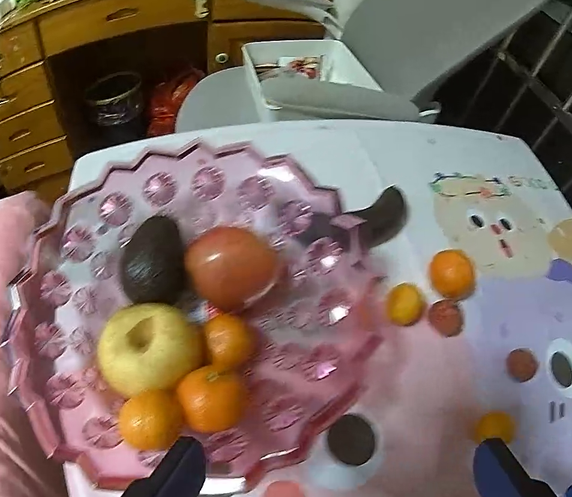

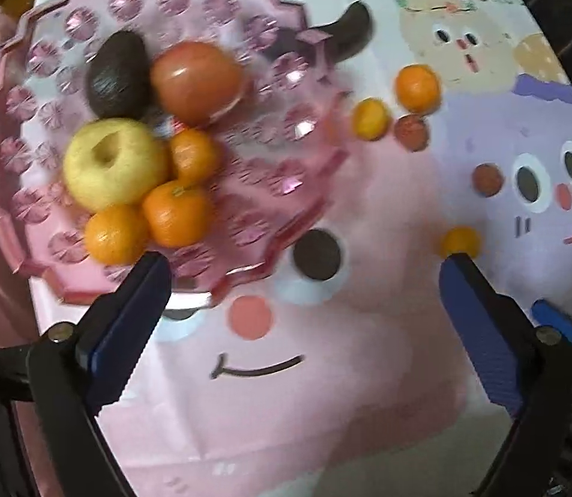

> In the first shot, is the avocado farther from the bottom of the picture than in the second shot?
no
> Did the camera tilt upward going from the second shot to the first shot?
yes
